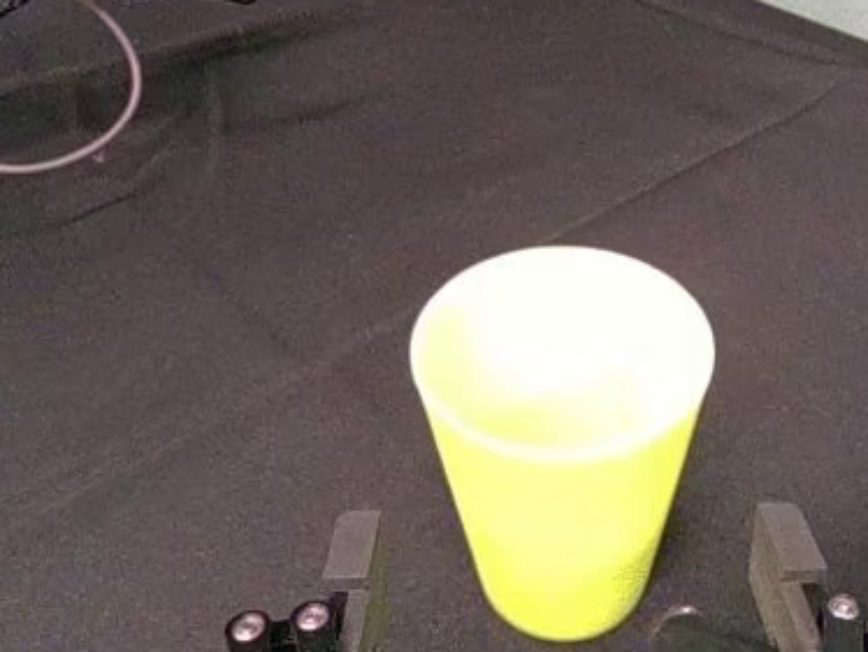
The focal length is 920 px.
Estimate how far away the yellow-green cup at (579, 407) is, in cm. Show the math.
Real size ≈ 9.0 cm
Opposite edges: (528, 248), (640, 598)
Size in the image = √((640 − 528)² + (598 − 248)²) = 367 px
Depth = focal length × real size ÷ size in the image = 920 × 9.0 ÷ 367 = 22.6 cm
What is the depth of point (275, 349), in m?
0.315
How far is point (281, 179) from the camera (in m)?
0.400
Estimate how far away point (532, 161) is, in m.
0.404
